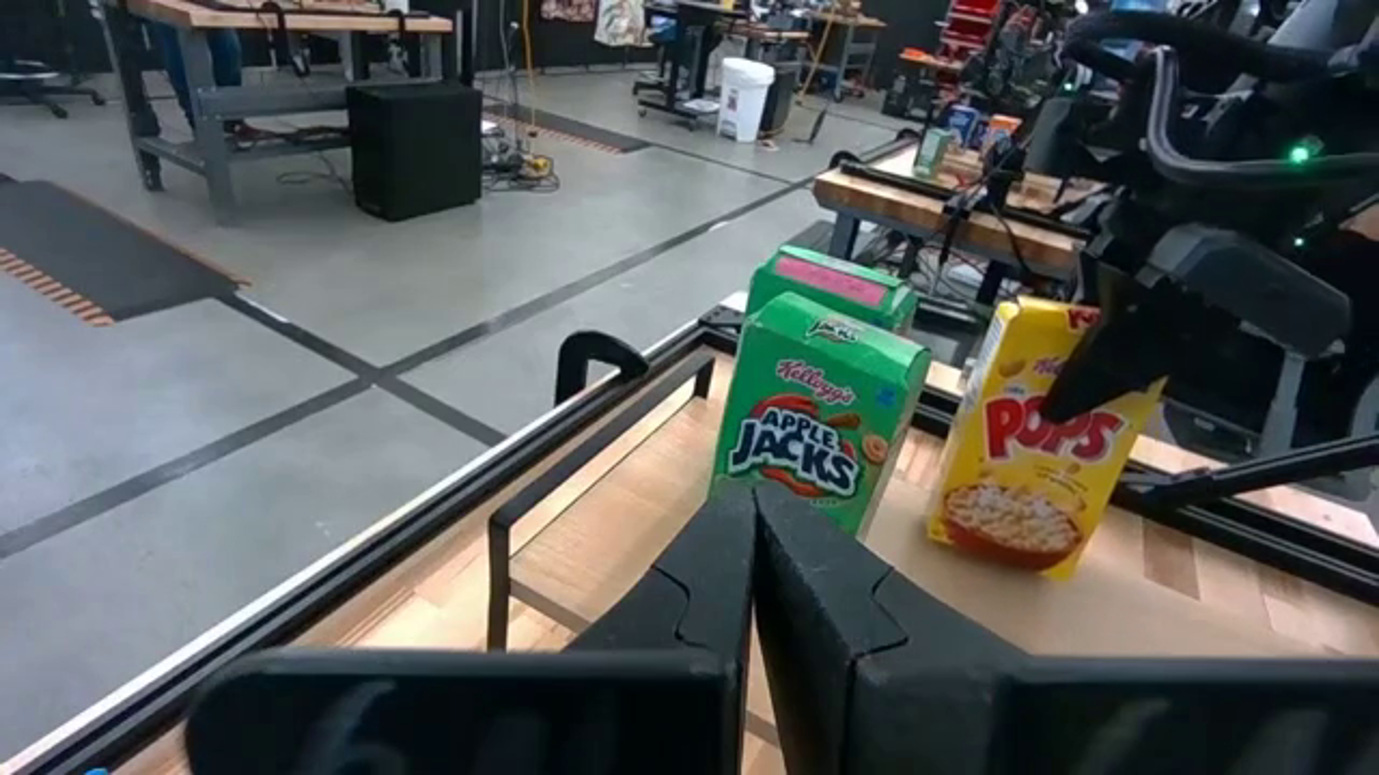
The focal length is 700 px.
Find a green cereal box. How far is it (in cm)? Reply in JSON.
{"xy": [830, 373], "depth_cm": 28.4}
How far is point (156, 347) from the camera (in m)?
2.283
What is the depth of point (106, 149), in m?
3.689
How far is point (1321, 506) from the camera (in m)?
0.702
